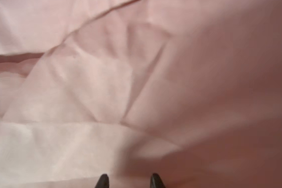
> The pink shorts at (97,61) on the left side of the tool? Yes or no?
yes
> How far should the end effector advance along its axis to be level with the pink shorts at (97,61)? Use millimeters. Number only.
29
